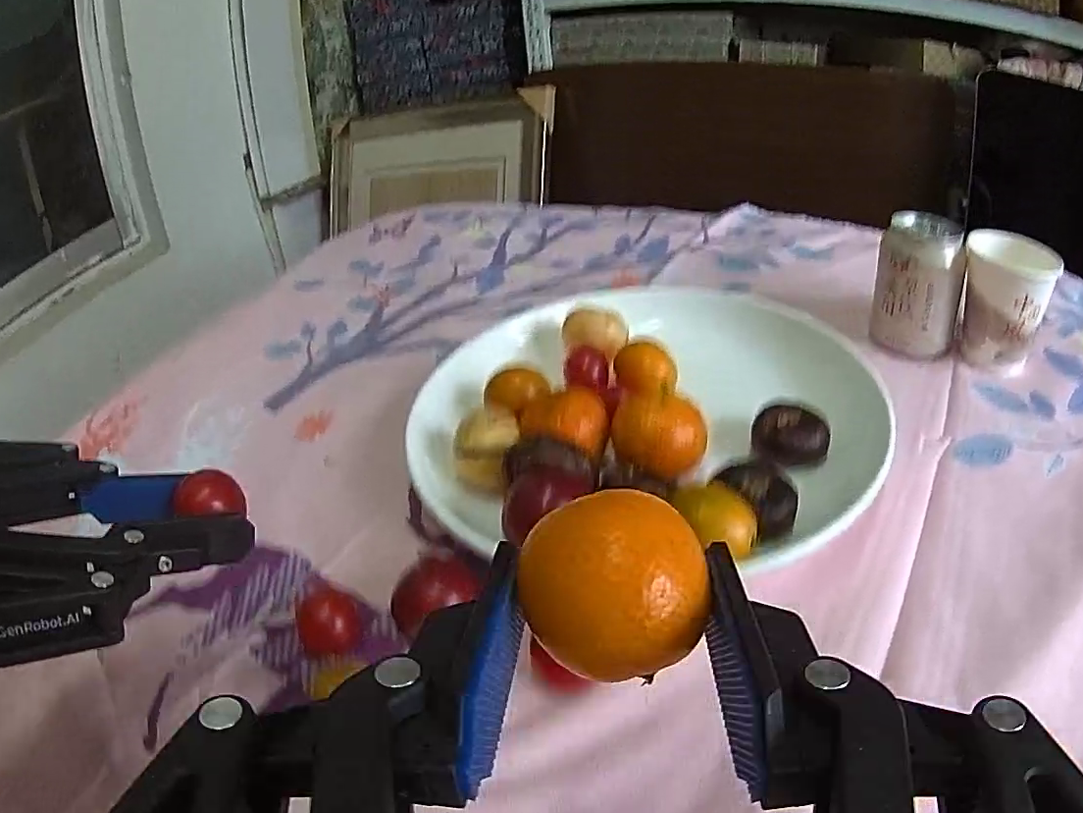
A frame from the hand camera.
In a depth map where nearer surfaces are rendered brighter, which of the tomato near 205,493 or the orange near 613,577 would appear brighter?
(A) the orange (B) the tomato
A
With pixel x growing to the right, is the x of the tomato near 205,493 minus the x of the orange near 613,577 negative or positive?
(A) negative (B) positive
A
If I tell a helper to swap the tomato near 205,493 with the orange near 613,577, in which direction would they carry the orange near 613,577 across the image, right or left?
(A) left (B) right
A
